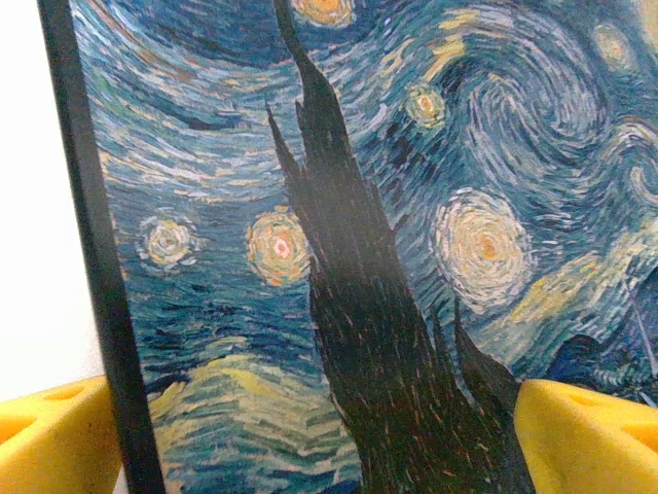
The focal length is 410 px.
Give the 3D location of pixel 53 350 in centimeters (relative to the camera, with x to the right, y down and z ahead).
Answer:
(-9.0, 3.4, 13.4)

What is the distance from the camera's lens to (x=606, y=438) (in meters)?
0.066

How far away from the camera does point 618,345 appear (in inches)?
4.47

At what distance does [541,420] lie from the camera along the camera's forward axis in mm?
85

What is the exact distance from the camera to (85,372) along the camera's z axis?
13.7 cm

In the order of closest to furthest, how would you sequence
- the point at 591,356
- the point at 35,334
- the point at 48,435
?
the point at 48,435
the point at 591,356
the point at 35,334

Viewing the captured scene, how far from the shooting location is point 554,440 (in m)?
0.080

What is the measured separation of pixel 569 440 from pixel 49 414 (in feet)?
0.314

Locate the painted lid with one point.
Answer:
(339, 237)

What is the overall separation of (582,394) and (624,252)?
62 millimetres

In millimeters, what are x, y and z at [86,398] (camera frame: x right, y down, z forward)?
(-46, 29, 77)

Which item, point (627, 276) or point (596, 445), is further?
point (627, 276)

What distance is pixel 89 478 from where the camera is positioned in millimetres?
78

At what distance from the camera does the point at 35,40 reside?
150 millimetres

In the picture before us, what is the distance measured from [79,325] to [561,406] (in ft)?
0.473

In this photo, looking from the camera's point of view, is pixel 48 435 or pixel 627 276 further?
pixel 627 276

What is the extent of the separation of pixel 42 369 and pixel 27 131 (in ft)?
0.276

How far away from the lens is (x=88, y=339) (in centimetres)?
13.9
